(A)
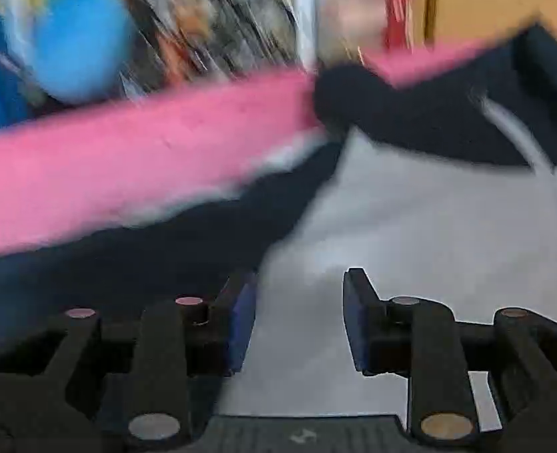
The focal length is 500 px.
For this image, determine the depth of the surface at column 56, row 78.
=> About 28.0 cm
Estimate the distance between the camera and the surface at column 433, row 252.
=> About 20.8 cm
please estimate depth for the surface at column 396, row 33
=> About 37.4 cm
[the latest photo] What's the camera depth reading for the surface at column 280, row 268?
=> About 20.8 cm
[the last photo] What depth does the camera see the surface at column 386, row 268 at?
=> About 20.4 cm
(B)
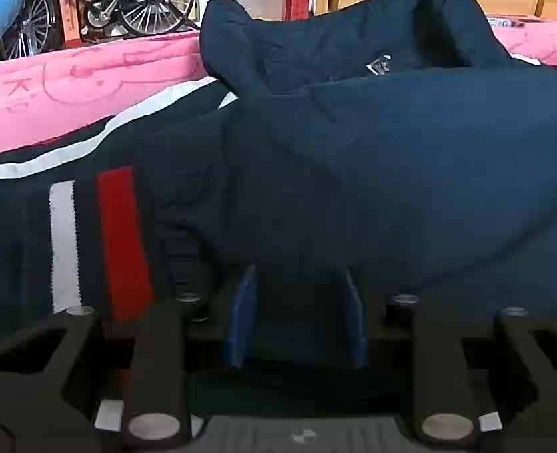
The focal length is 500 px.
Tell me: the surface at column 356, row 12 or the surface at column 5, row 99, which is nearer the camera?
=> The surface at column 5, row 99
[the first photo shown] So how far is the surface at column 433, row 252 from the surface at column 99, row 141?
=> About 21.9 cm
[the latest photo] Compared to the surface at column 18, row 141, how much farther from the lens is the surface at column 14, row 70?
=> About 4.1 cm
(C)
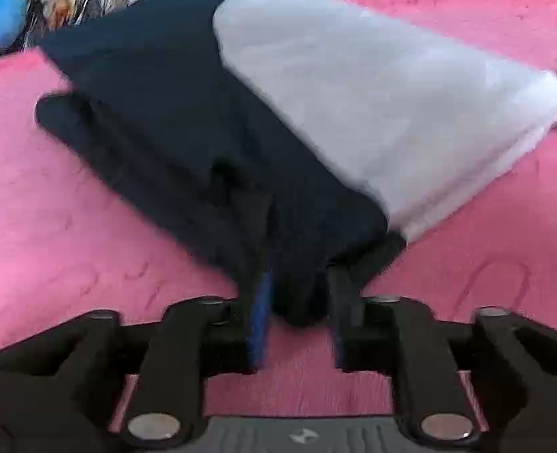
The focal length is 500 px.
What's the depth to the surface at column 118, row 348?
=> About 9.0 cm
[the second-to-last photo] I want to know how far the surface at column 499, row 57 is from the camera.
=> About 26.6 cm
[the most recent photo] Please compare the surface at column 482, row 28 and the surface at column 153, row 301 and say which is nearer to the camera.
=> The surface at column 153, row 301
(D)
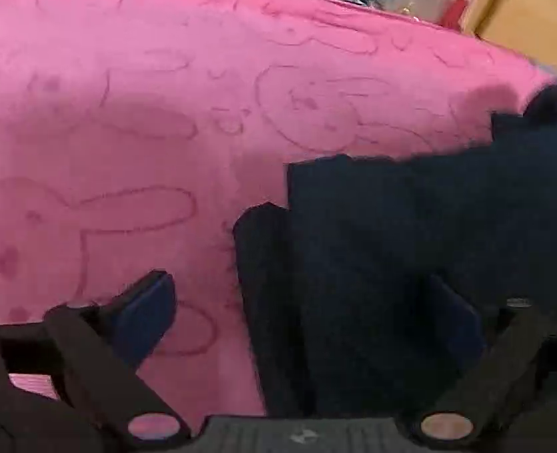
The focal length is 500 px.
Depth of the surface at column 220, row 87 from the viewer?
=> About 23.6 cm
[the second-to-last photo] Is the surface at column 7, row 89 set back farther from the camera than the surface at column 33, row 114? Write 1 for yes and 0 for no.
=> 1
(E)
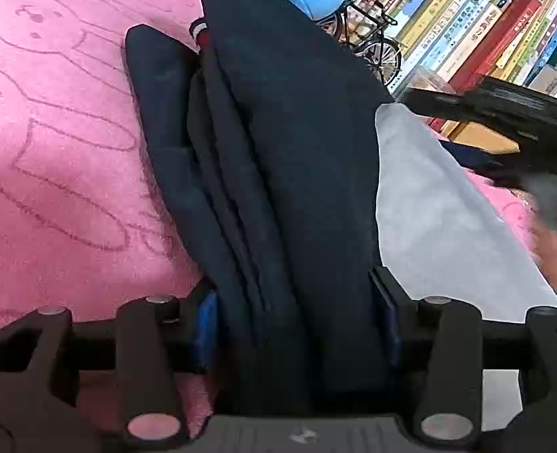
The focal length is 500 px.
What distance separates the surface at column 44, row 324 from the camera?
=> About 8.7 cm
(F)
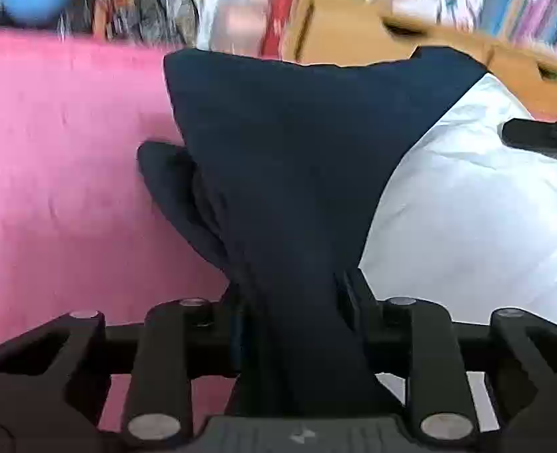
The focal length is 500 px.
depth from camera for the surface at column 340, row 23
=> About 47.4 cm
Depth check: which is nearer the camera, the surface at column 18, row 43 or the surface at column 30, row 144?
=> The surface at column 30, row 144
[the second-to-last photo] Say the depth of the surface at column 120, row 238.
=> About 15.9 cm
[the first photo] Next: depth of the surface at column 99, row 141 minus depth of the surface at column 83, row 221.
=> About 4.8 cm
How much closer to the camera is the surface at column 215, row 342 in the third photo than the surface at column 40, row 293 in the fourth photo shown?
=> 4.6 cm
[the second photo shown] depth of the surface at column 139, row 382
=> About 7.1 cm
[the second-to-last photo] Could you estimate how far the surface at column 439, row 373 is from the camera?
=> About 7.5 cm
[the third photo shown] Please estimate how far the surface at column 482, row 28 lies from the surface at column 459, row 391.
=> About 53.6 cm
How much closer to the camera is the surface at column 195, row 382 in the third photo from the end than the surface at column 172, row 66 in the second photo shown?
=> 16.0 cm
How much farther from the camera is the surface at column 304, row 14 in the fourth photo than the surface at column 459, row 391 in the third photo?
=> 24.9 cm
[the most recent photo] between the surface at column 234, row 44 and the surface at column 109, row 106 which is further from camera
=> The surface at column 234, row 44
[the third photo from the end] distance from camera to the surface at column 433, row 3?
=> About 37.2 cm
